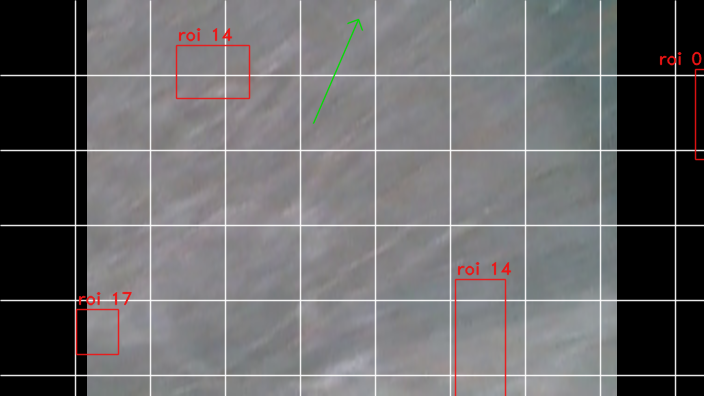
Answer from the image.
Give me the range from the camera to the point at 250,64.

around 35.6 centimeters

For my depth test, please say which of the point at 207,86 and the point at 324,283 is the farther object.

the point at 207,86

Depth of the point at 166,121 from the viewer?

around 35.7 centimeters

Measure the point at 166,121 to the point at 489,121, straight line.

around 15.6 centimeters

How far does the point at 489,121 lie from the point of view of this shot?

around 31.3 centimeters

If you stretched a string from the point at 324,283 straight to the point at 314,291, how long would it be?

around 0.5 centimeters

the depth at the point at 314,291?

around 30.4 centimeters

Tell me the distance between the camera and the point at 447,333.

around 28.4 centimeters

